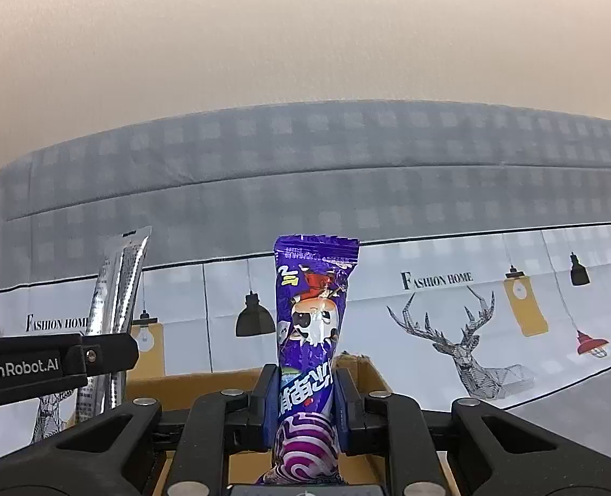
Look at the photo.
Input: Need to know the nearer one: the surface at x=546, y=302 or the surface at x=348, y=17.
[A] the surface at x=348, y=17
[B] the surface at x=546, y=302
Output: B
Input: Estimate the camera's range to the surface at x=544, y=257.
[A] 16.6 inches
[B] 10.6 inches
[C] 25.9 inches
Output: C
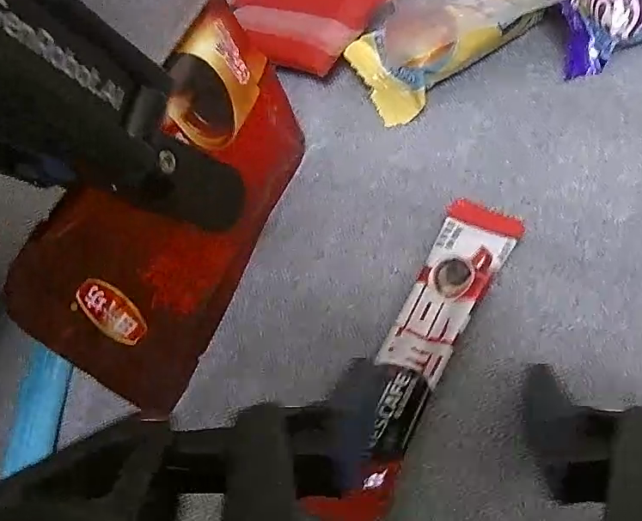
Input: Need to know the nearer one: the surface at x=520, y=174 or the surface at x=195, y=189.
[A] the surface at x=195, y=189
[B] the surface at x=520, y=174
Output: A
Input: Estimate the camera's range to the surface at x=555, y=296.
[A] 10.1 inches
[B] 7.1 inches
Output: B
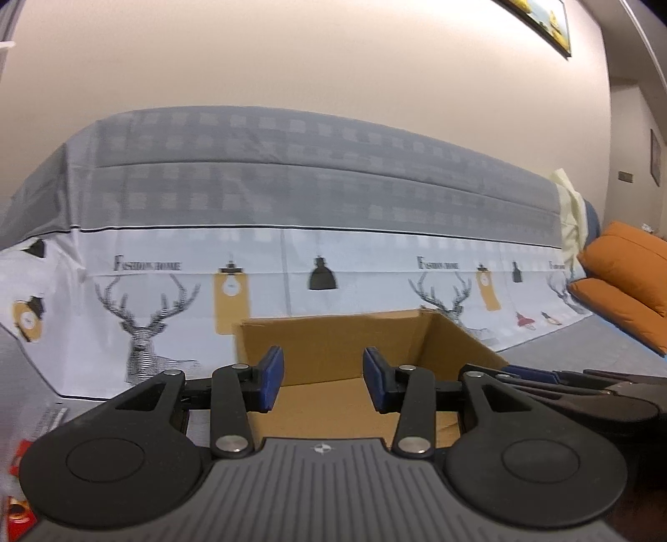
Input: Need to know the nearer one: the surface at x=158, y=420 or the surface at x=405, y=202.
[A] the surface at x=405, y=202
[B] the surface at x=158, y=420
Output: B
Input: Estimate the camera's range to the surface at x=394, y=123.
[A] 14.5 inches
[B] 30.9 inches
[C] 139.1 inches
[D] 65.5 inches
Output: B
